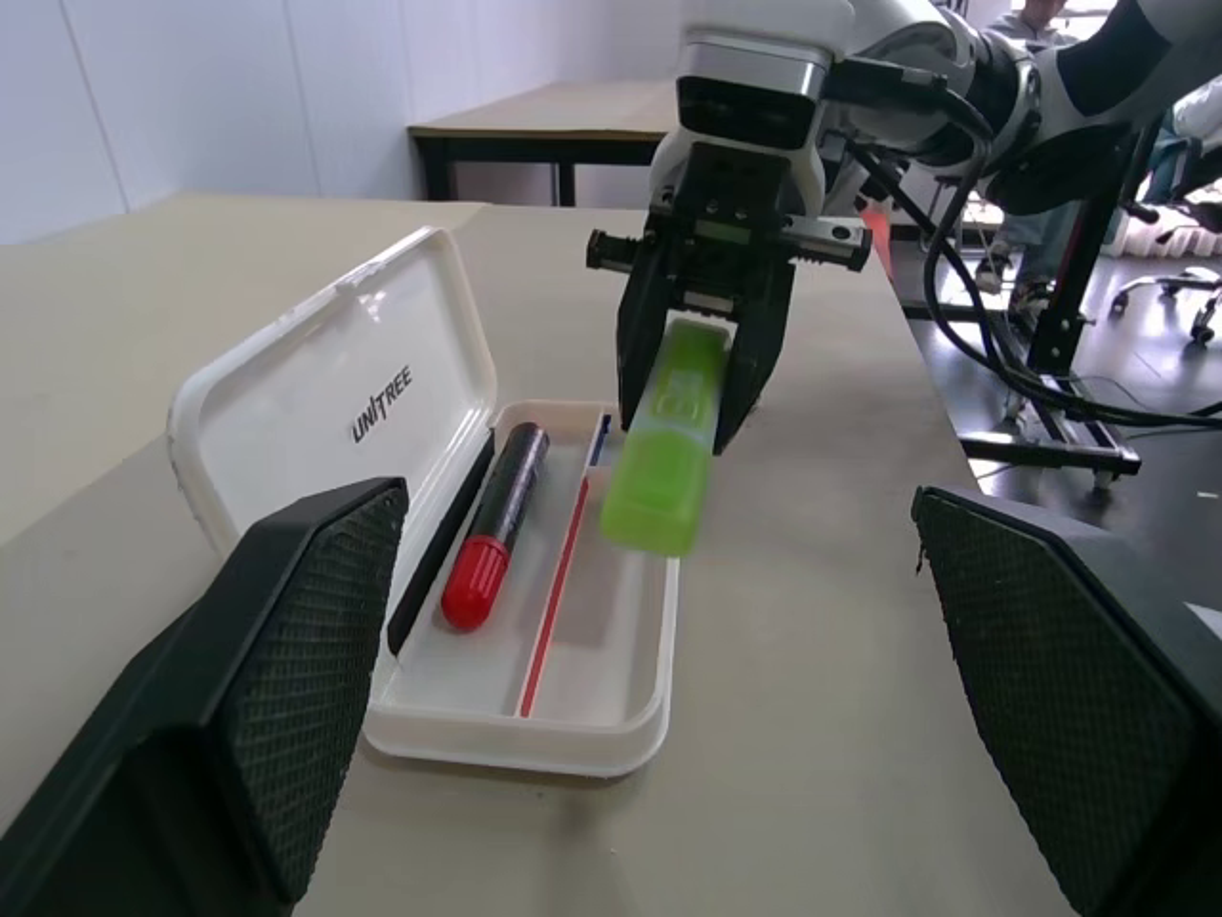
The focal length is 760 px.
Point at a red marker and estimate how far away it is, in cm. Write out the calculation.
Location: (482, 564)
Edges: (474, 518), (517, 535)
Size in pixels = √((517 − 474)² + (535 − 518)²) = 46 px
Physical size ≈ 1.7 cm
Depth = focal length × physical size / size in pixels = 760 × 1.7 / 46 = 28.1 cm
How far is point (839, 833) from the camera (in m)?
0.186
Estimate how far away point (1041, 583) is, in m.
0.074
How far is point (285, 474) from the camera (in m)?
0.195
